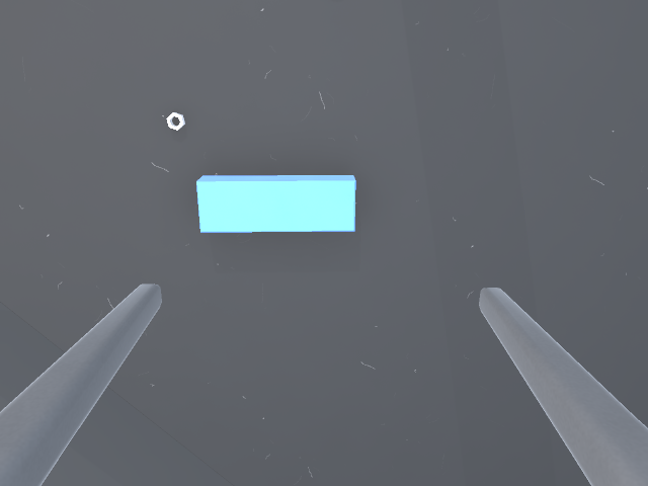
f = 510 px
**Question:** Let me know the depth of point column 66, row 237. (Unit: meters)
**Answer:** I'd estimate 0.354 meters.

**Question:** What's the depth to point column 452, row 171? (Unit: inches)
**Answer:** Close to 13.6 inches.

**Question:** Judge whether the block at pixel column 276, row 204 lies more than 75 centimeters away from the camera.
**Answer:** No

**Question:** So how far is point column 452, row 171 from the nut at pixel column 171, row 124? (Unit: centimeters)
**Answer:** Roughly 18.9 centimeters.

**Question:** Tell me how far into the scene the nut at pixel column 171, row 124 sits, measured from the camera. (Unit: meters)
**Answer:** Roughly 0.328 meters.

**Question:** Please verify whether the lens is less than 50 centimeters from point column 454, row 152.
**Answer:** Yes

